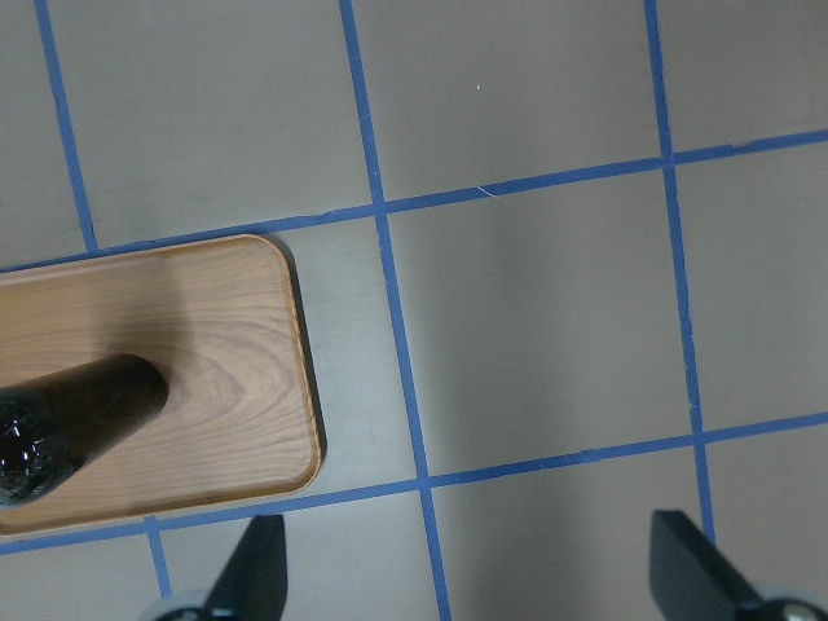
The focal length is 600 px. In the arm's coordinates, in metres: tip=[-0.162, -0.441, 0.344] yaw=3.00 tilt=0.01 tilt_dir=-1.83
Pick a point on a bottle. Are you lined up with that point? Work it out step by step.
Bottle: at (61, 419)
Where the gripper would land: (432, 340)
Error right in the picture ≈ -0.229 m
Error up in the picture ≈ -0.025 m
Picture right, in the arm's axes = (cos(yaw), sin(yaw)) = (cos(3.00), sin(3.00)) = (-0.990, 0.141)
Picture up, in the arm's axes = (-sin(yaw), cos(yaw)) = (-0.141, -0.990)
Move = error right · picture right + error up · picture up = -0.229 · (-0.990, 0.141) + (-0.025) · (-0.141, -0.990) = (0.230, -0.008) m
Goal = tip + move = (-0.162, -0.441) + (0.230, -0.008) = (0.068, -0.449) m
Length of the move = √(0.230² + (-0.008)²) = 0.230 m
Lined up (within 0.02 m)? 0.230 ≥ 0.02, so no
